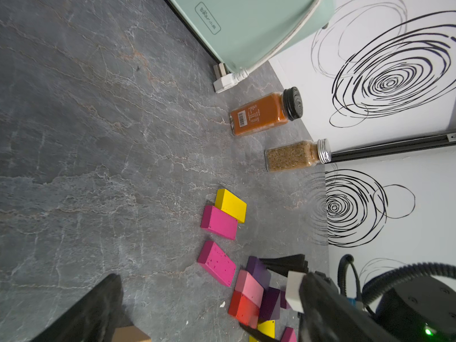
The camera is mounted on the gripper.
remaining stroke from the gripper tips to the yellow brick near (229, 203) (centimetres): 16.7
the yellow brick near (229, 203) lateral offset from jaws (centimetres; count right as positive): 2.9
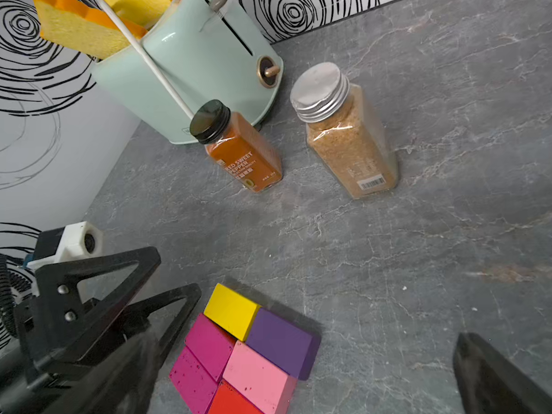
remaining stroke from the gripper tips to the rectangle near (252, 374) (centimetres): 9.1
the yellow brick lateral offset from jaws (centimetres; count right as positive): -7.2
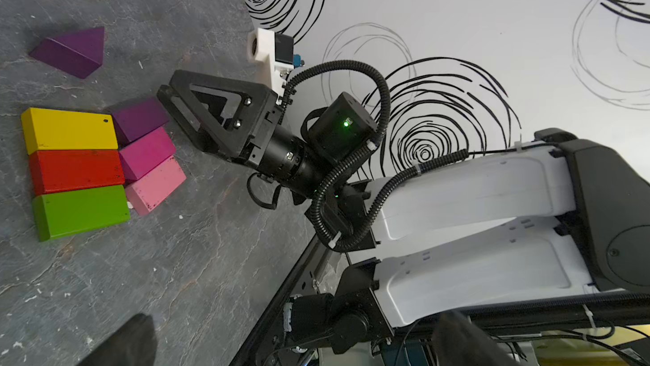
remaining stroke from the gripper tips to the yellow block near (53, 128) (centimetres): 14.7
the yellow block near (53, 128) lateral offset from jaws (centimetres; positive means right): -18.0
